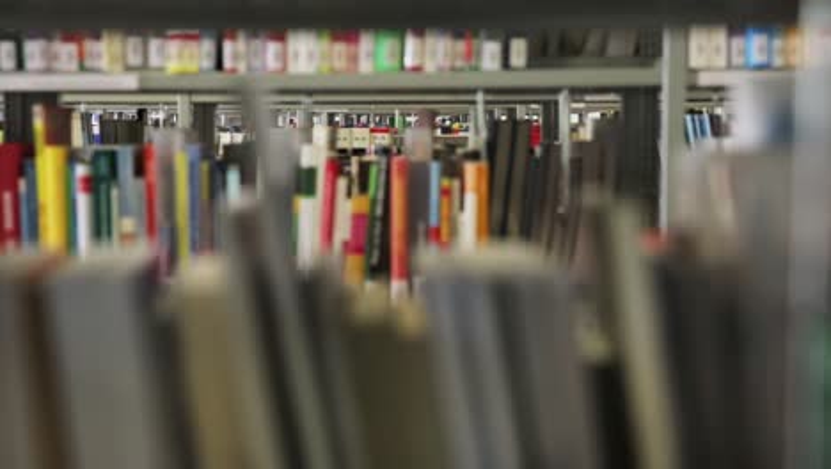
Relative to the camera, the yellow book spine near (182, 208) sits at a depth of 2.8 m.
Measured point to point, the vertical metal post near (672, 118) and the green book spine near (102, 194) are 1.1 m apart.
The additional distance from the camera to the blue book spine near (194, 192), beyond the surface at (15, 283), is 1.3 m.
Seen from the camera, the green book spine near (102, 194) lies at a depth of 2.8 m.
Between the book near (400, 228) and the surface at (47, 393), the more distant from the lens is the book near (400, 228).
